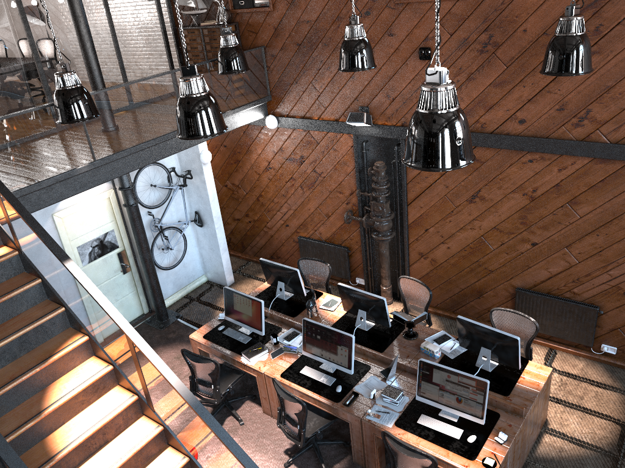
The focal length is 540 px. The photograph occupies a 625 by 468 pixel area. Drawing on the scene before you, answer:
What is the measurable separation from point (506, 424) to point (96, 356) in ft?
13.0

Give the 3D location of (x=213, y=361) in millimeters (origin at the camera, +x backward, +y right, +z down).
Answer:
(-6221, -1140, 1463)

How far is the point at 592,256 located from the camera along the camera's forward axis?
651cm

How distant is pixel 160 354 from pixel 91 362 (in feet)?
11.1

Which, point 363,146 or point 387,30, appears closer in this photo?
point 387,30

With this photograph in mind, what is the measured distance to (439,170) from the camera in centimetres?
323

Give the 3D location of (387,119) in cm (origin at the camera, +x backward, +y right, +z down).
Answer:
(-738, 102, -156)

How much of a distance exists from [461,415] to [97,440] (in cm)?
336

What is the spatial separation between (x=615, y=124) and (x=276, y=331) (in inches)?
182

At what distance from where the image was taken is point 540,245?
685 cm

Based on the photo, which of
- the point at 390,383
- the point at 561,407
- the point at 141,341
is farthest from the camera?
the point at 561,407

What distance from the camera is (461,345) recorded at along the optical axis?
6.24 m

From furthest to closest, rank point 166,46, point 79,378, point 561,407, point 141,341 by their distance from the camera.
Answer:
point 166,46, point 561,407, point 79,378, point 141,341

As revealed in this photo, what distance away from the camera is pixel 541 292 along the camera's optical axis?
711 centimetres

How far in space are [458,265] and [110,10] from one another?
6.33 meters

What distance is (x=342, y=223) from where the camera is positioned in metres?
8.68

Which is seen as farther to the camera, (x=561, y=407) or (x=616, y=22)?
(x=561, y=407)

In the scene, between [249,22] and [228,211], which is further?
[228,211]

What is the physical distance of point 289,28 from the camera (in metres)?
7.70

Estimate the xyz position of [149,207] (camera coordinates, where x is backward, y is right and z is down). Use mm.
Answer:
(-8386, -2520, -411)

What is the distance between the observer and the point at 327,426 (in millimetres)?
5846

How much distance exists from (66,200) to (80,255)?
34.0 inches

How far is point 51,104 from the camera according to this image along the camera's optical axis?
18.6 feet
